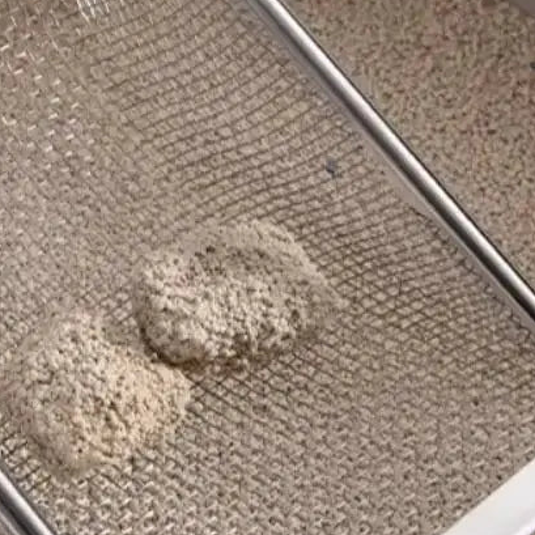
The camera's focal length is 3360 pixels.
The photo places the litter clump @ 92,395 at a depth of 734 millimeters.
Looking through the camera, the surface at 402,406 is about 736 millimeters away.
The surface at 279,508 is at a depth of 725 millimeters.
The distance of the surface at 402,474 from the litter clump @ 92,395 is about 69 millimeters.
